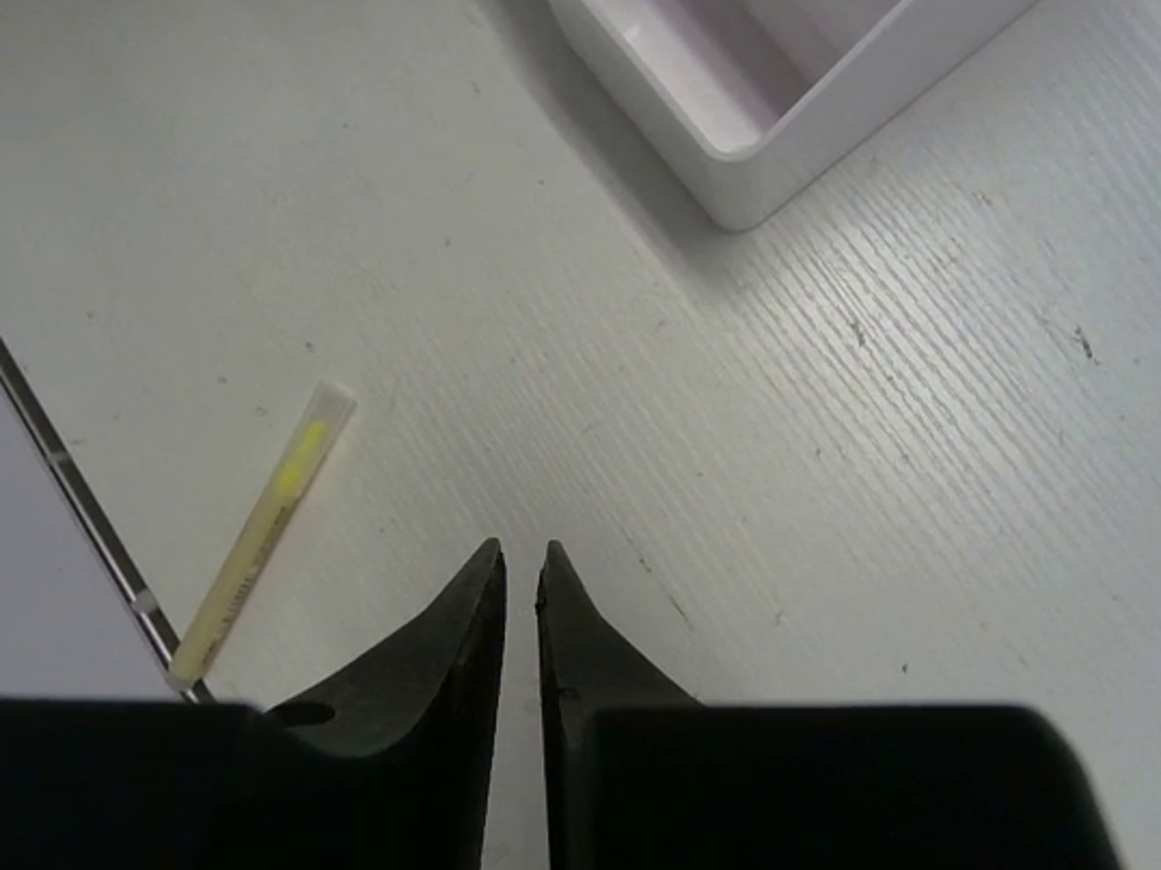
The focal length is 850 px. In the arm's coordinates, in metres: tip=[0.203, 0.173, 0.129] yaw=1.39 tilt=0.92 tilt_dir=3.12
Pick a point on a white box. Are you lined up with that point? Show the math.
White box: pixel (760, 55)
Where the gripper would land if lowered vertically: (617, 529)
Gap right in the image ≈ 0.043 m
Gap up in the image ≈ 0.142 m
Image right, in the arm's axes = (cos(yaw), sin(yaw)) = (cos(1.39), sin(1.39)) = (0.180, 0.984)
Image up, in the arm's axes = (-sin(yaw), cos(yaw)) = (-0.984, 0.180)
Move = gap right × image right + gap up × image up = 0.043 × (0.180, 0.984) + 0.142 × (-0.984, 0.180) = (-0.132, 0.068) m
Target = tip + move = (0.203, 0.173) + (-0.132, 0.068) = (0.071, 0.241) m
Distance to move = √((-0.132)² + 0.068²) = 0.148 m
Lined up (within 0.02 m)? 0.148 ≥ 0.02, so no
